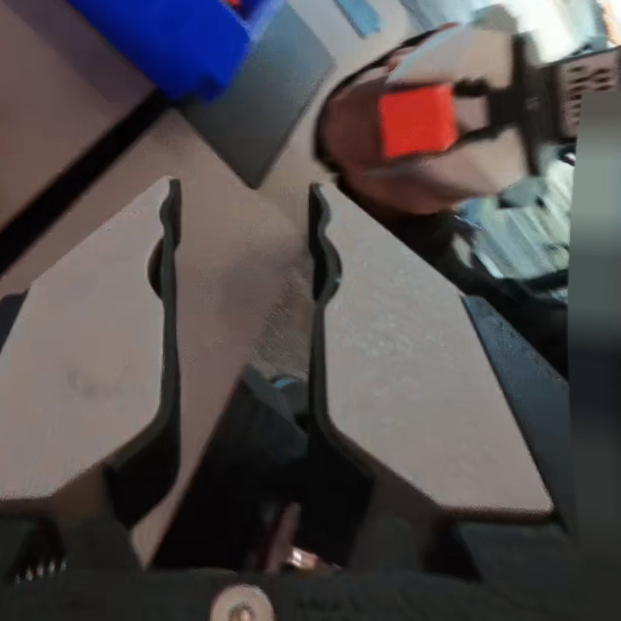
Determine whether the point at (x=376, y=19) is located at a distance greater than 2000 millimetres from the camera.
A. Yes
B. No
B
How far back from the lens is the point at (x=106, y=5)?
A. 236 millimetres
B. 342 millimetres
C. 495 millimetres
B
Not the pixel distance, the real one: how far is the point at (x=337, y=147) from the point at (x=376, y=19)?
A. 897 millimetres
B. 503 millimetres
B
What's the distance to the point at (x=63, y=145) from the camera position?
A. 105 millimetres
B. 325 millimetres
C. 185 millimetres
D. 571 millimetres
B
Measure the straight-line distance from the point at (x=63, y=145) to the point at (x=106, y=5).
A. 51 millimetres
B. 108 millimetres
B
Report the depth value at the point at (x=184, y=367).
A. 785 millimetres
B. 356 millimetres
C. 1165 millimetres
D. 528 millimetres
B
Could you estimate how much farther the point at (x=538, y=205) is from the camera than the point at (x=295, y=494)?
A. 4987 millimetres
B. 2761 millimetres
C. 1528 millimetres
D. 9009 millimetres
B
